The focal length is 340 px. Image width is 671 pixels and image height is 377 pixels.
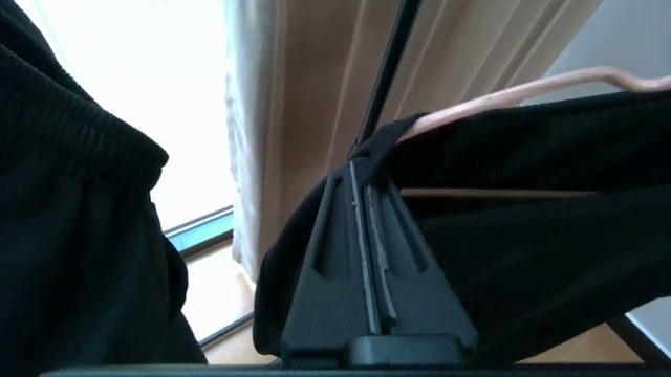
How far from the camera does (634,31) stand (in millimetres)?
963

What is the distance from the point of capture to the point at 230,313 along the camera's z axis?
1.11m

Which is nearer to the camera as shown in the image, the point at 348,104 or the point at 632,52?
the point at 348,104

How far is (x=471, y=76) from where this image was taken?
2.810ft

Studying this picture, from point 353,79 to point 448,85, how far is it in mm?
321

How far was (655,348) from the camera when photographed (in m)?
1.18

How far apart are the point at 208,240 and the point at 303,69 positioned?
825 mm

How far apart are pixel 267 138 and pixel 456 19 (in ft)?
1.55

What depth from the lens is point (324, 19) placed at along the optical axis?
535 millimetres

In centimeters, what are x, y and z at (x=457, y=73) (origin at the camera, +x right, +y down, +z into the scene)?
(31.2, -28.8, 83.0)

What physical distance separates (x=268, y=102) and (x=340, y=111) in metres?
0.23

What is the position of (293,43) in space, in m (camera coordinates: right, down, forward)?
(-0.063, -0.239, 0.547)

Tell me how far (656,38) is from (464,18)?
26.48 inches

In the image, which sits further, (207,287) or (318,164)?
(207,287)

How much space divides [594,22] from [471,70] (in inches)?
21.73

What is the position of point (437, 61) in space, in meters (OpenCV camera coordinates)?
(0.244, -0.296, 0.771)

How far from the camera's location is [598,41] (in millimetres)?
1038

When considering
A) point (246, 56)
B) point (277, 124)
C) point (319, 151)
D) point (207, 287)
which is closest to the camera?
point (246, 56)

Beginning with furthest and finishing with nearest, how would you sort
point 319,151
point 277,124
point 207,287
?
1. point 207,287
2. point 319,151
3. point 277,124

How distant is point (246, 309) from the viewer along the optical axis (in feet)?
3.68

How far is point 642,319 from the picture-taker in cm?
119.5

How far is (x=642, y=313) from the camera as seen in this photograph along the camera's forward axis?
3.914 feet

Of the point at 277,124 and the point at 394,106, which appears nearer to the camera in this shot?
the point at 277,124
